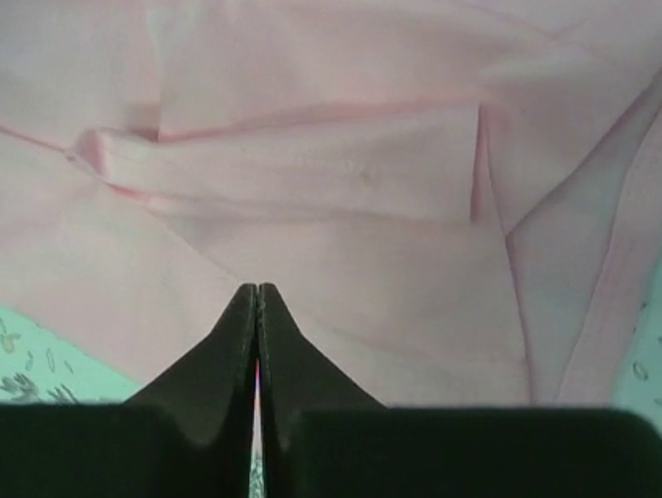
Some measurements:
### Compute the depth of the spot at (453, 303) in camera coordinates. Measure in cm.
About 22.1 centimetres.

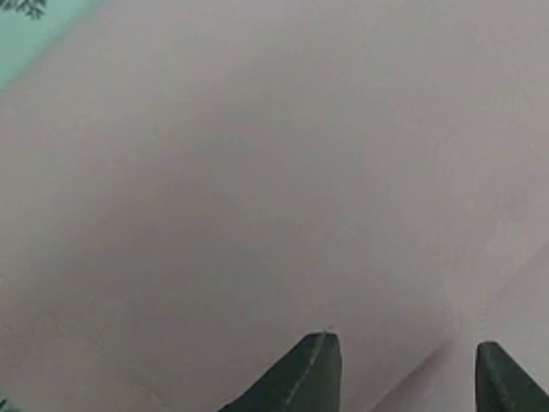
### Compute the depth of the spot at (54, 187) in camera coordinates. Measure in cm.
About 16.6 centimetres.

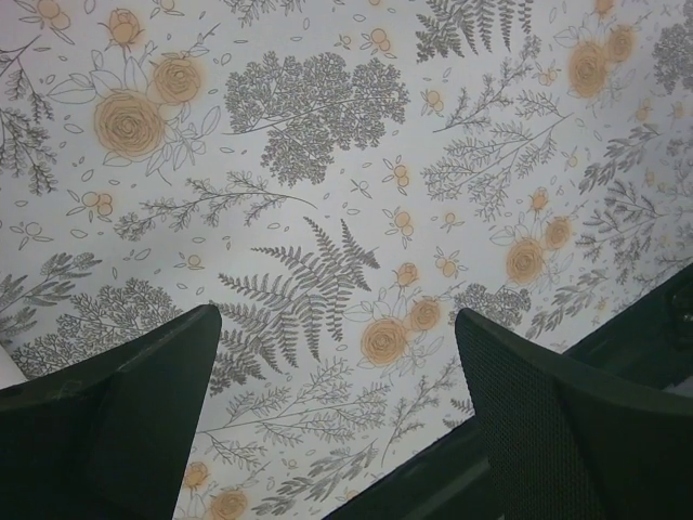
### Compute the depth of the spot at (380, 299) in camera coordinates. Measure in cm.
About 33.6 centimetres.

